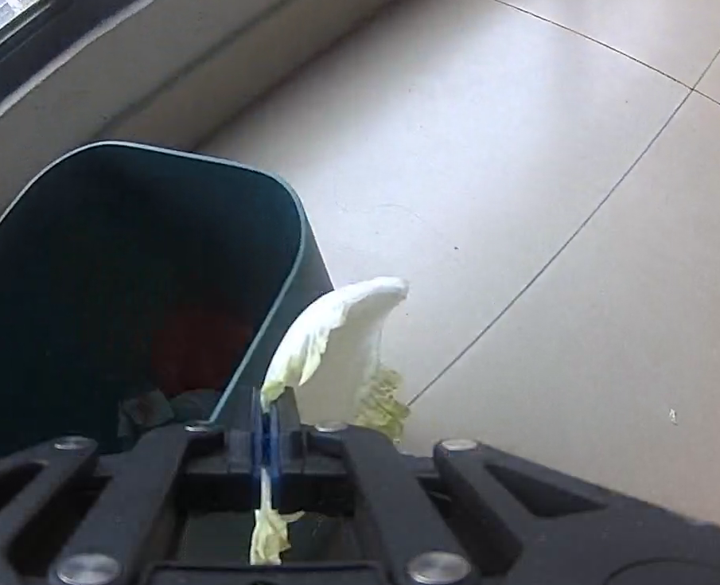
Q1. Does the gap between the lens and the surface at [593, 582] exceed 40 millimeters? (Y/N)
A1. Y

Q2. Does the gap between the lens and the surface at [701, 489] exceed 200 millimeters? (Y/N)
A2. Y

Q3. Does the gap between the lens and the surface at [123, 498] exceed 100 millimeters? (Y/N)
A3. N

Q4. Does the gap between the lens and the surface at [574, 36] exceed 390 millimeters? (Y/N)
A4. Y

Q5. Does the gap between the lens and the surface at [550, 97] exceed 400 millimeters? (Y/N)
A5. Y

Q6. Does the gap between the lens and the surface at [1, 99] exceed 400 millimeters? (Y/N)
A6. Y

